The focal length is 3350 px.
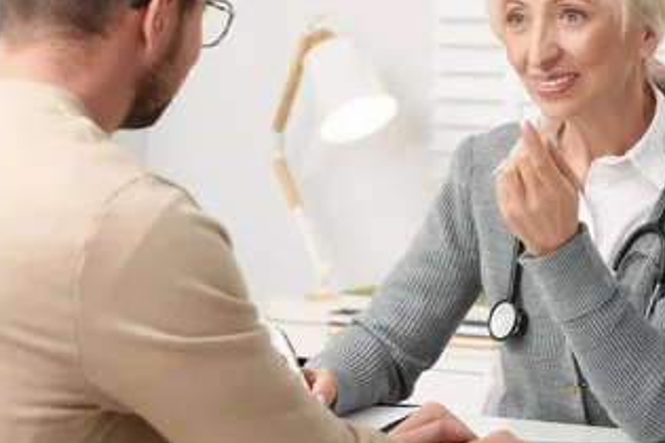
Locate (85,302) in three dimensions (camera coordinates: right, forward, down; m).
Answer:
(-0.21, 2.88, 0.07)

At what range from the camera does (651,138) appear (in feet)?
14.8

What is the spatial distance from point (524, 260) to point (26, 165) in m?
1.19

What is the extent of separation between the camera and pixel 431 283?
15.4 ft

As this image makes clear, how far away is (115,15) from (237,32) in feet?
14.3

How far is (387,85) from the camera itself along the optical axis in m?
7.23

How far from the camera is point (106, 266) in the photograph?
2875 millimetres

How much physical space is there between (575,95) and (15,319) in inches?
68.6

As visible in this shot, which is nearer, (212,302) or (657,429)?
(212,302)

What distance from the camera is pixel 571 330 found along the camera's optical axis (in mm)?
3979

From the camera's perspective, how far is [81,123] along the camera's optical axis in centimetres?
303

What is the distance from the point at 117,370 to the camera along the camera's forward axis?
2.90 m

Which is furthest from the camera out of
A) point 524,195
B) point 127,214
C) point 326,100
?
point 326,100

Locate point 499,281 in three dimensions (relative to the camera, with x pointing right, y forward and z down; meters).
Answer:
(0.23, 4.57, 0.08)

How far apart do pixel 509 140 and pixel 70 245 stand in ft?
6.41

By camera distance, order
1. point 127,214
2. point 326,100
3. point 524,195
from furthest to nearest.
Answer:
point 326,100 → point 524,195 → point 127,214

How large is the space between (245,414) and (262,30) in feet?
14.9

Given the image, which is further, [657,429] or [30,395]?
[657,429]

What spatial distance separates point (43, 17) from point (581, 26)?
147 cm

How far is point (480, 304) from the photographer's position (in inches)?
262

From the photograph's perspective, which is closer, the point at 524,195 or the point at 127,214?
the point at 127,214

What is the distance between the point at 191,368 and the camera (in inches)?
115

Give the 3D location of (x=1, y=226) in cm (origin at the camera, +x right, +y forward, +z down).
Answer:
(-29, 291, 0)
